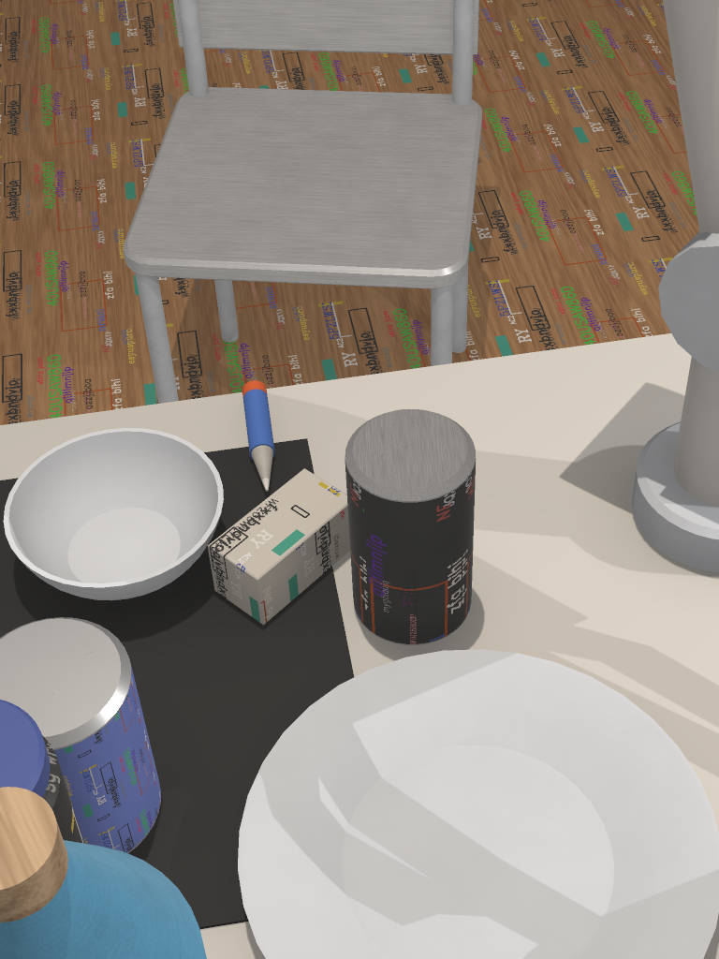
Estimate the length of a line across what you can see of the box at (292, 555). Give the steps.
Actual size ≈ 5.4 cm
Edges: (253, 510), (314, 581)
Size in pixels = √((314 - 253)² + (581 - 510)²) = 94 px
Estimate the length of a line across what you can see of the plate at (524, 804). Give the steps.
Actual size ≈ 22.3 cm
Edges: (245, 804), (710, 804)
Size in pixels = 710 - 245 = 465 px
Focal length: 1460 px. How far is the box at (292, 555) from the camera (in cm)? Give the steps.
Depth = focal length × actual size / size in pixels = 1460 × 5.4 / 94 = 83.9 cm
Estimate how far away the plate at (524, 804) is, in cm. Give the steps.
Depth = focal length × actual size / size in pixels = 1460 × 22.3 / 465 = 70.0 cm
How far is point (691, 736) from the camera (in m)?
0.753
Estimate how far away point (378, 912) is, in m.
0.683
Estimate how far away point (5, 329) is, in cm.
247.3
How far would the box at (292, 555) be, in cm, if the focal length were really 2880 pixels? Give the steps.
Depth = focal length × actual size / size in pixels = 2880 × 5.4 / 94 = 165.4 cm
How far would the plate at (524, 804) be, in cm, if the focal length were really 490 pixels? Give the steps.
Depth = focal length × actual size / size in pixels = 490 × 22.3 / 465 = 23.5 cm
